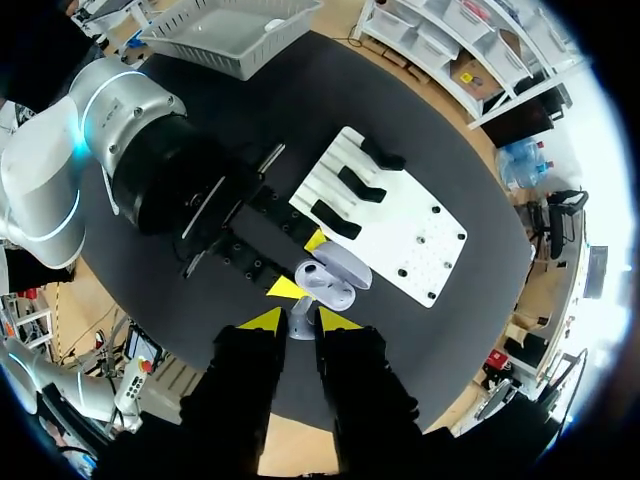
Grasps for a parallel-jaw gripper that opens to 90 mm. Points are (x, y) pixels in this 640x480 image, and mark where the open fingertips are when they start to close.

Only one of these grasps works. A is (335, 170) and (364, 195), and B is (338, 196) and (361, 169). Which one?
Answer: B

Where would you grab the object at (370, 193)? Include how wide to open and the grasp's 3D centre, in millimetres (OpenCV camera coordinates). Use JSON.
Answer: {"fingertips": [[345, 208], [370, 171]], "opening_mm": 67, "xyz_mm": [70, -62, 283]}

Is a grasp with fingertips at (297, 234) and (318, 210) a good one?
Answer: No

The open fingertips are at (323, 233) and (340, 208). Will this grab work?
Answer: Yes

